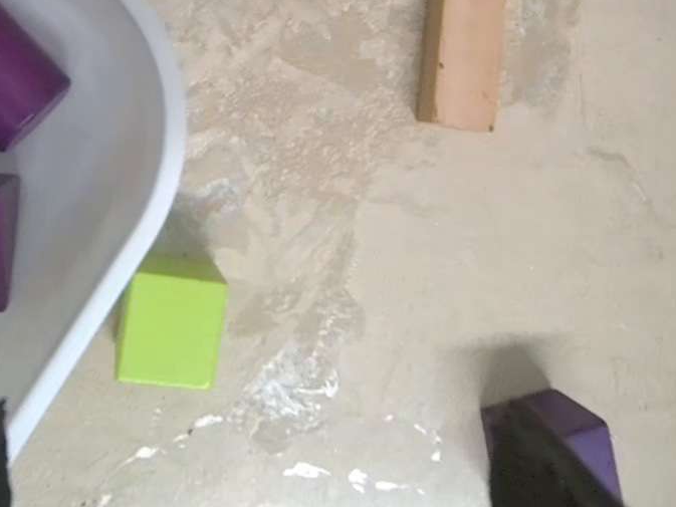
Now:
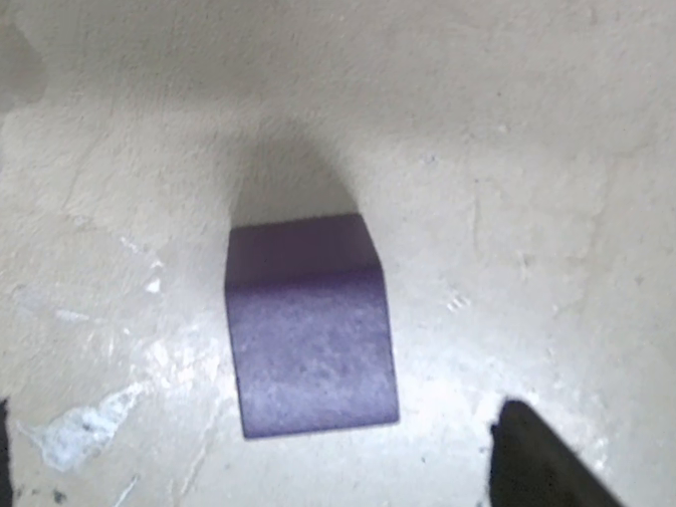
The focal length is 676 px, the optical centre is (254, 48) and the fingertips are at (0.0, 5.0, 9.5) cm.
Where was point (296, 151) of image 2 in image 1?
[514, 352]
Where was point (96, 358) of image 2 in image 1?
out of view
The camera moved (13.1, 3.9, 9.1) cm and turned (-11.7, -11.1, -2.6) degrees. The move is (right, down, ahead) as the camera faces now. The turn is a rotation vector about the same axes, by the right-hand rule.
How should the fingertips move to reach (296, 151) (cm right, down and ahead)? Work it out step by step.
Same point in image 1: (514, 352)
Lens distortion: small
With the camera's turn undone = (514, 352) rotated by (11.7, 11.1, 2.6) degrees = (641, 232)
Parallax in x = 641 - 296 = 345 px
Pixels from centre = 641 - 254 = 387 px
Depth = (focal length · move right - pixels from centre · move ahead) / parallax = (676 · 13.1 - 387 · 9.1) / 345 = (8855.6 - 3521.7) / 345 = 5333.9 / 345 = 15.5 cm
Right of the camera ≈ 1.0 cm
Down from the camera ≈ 2.2 cm
From the fingertips = (right, down, depth) - fingertips = (1.0, 2.2, 15.5) - (0.0, 5.0, 9.5) = (1.0, -2.8, 6.0) cm
Between the fingers? no
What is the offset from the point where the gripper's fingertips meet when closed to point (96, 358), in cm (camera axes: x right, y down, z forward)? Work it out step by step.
Same point in image 1: out of view, so can't triangulate
Depth ≈ 16.0 cm
Right of the camera ≈ -3.7 cm
Down from the camera ≈ 6.9 cm
From the fingertips = (right, down, depth) - fingertips = (-3.7, 6.9, 16.0) - (0.0, 5.0, 9.5) = (-3.7, 1.9, 6.5) cm
Between the fingers? no
